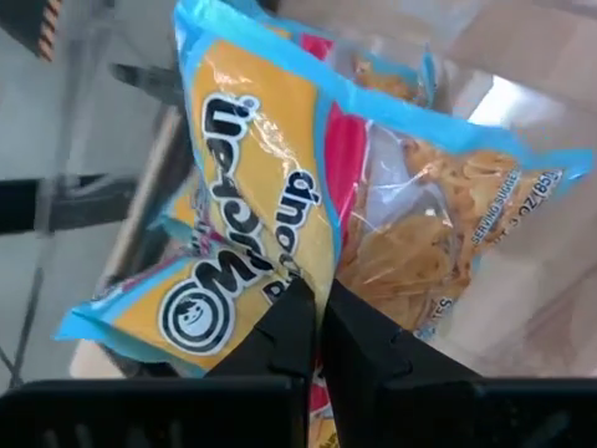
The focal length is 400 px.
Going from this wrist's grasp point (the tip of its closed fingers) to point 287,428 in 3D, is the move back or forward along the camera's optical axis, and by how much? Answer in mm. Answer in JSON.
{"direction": "back", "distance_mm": 74}

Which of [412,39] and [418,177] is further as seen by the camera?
[412,39]

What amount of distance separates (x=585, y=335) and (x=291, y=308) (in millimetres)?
165

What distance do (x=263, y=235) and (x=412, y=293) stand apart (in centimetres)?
4.8

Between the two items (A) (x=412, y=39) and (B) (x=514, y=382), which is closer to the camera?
(B) (x=514, y=382)

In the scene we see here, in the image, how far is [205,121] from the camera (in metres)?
0.102

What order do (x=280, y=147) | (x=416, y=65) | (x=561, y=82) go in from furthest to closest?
(x=416, y=65)
(x=561, y=82)
(x=280, y=147)

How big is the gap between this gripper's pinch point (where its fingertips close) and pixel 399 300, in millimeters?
26

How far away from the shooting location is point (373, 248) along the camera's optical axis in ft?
0.361

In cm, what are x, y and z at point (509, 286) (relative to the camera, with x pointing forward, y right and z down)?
(19.7, 10.1, 3.0)

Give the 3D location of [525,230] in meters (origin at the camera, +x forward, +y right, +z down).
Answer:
(0.191, 0.105, 0.003)

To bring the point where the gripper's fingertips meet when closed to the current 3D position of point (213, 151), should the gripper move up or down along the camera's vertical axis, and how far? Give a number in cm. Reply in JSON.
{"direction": "up", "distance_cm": 3.9}

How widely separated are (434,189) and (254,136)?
0.053m

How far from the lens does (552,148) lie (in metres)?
0.182

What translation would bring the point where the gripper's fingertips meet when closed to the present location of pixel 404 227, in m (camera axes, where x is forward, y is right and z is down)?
(0.002, 0.025, -0.019)

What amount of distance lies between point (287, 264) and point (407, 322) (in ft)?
0.146

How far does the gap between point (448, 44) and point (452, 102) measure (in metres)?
0.028

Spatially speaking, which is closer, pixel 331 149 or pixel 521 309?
pixel 331 149

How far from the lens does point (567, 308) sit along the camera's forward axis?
185 millimetres

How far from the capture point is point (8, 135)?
1.505 metres

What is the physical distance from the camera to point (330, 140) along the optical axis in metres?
0.105

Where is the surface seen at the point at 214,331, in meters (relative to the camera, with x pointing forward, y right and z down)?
(0.104, -0.022, 0.028)

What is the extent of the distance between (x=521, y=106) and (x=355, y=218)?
0.417 feet

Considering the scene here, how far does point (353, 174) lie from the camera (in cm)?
10.7

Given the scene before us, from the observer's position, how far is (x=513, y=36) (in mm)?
185

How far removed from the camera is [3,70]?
1484 mm

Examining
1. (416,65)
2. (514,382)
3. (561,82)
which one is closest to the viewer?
(514,382)
